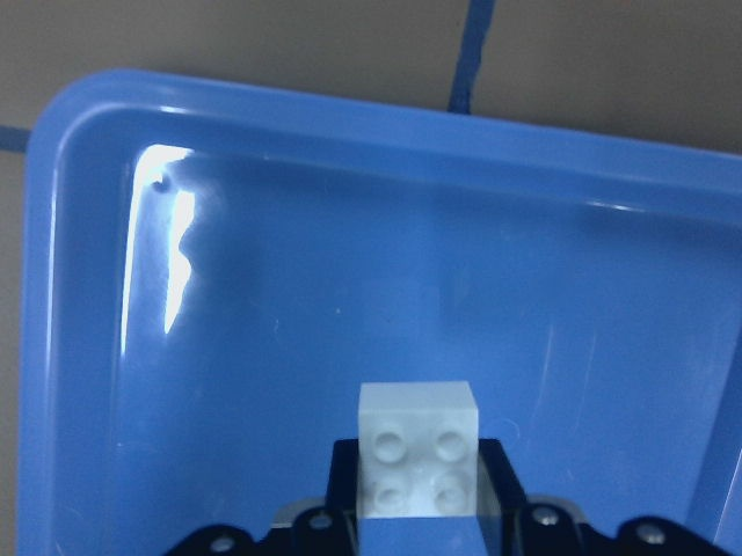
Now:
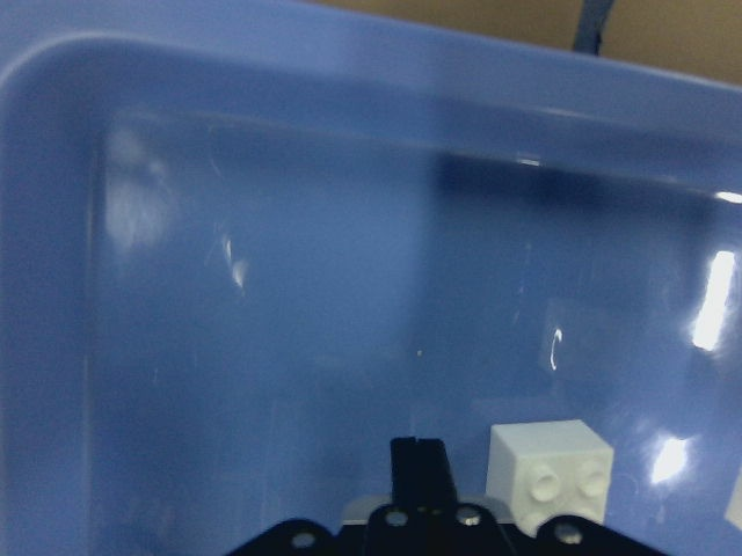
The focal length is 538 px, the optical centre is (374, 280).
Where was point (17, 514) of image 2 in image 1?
[65, 390]
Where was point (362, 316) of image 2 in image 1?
[297, 284]
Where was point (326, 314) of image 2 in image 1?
[272, 281]
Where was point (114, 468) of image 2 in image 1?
[131, 378]
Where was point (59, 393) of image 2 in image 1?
[97, 320]
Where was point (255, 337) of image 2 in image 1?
[224, 294]
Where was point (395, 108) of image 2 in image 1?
[303, 142]
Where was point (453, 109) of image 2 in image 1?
[339, 142]
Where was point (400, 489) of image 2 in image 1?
on the gripper
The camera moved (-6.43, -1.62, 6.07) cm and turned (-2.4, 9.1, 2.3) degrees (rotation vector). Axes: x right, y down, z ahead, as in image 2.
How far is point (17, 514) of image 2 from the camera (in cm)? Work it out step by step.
Match in image 1: (65, 390)
Lens distortion: small
Without the rotation = (65, 390) rotated by (2.4, -9.1, -2.3) degrees = (-53, 393)
Shift in y = 393 − 514 = -121 px
Pixels from centre = 393 − 280 = 113 px
Depth = (focal length × move down − pixels from centre × move ahead) ÷ shift = (538 × (-1.62) − 113 × 6.07) ÷ (-121) = (-871.56 − 685.91) ÷ (-121) = -1557.47 ÷ (-121) = 12.9 cm
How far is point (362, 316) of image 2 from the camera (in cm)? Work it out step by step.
Match in image 1: (297, 284)
Lens distortion: small
Without the rotation = (297, 284) rotated by (2.4, -9.1, -2.3) degrees = (207, 266)
Shift in x = 207 − 362 = -155 px
Pixels from centre = 207 − 374 = -167 px
Depth = (focal length × move right − pixels from centre × move ahead) ÷ shift = (538 × (-6.43) − (-167) × 6.07) ÷ (-155) = (-3459.34 − (-1013.69)) ÷ (-155) = -2445.65 ÷ (-155) = 15.8 cm
